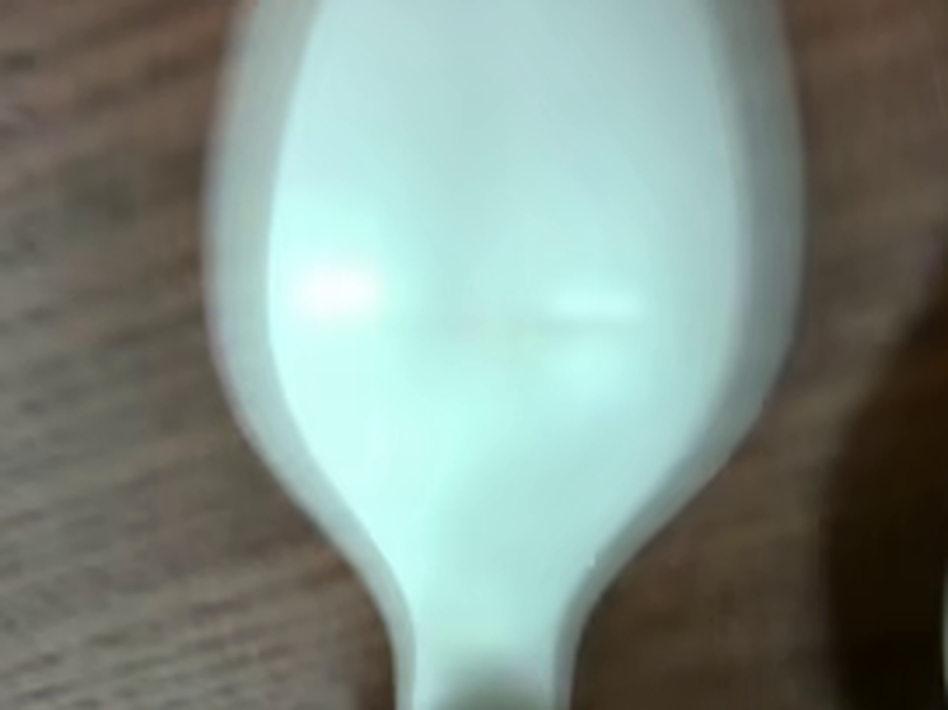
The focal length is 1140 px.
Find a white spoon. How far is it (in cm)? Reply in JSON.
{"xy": [501, 173], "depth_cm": 7.5}
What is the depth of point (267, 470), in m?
0.09
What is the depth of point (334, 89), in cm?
7.4
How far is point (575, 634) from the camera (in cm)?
8.8
